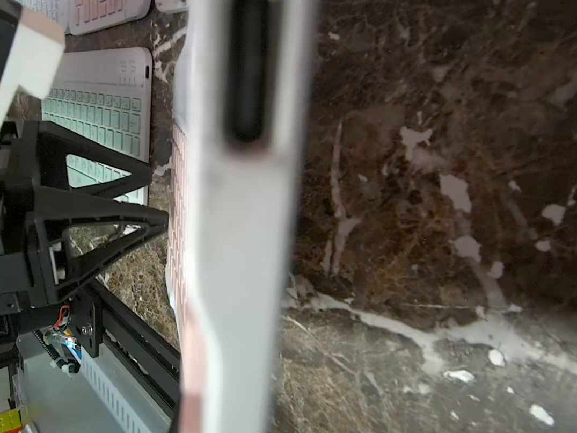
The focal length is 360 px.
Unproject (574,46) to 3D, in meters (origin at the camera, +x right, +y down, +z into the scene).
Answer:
(0.085, -0.049, 0.132)

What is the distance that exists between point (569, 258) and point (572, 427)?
0.173ft

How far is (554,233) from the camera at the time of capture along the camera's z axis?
14.2 centimetres

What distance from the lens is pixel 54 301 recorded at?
176 mm

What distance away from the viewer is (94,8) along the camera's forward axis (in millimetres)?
289

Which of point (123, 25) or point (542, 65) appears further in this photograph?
point (123, 25)

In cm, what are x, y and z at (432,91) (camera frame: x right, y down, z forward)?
(5.3, -4.6, 15.5)

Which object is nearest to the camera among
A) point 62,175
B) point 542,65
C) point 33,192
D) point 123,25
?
point 542,65

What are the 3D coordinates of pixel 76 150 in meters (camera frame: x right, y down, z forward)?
(-0.140, -0.040, 0.212)

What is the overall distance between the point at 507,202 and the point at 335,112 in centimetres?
7.4

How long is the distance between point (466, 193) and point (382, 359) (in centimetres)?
7.8

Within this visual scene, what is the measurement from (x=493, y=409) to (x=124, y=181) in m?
0.221

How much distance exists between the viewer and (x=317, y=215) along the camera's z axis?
0.192 meters

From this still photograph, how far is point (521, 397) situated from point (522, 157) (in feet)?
0.261

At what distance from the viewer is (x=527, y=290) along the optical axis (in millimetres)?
148

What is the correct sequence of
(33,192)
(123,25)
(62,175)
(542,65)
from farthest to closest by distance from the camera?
(123,25) > (62,175) > (33,192) > (542,65)

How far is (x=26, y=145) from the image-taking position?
180mm

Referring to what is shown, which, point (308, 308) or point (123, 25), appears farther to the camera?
point (123, 25)

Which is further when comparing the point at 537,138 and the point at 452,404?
the point at 452,404

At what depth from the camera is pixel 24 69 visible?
13.4 cm

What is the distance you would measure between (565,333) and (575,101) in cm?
7.0

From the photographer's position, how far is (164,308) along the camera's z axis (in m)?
0.287

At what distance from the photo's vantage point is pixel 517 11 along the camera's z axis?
0.453 ft
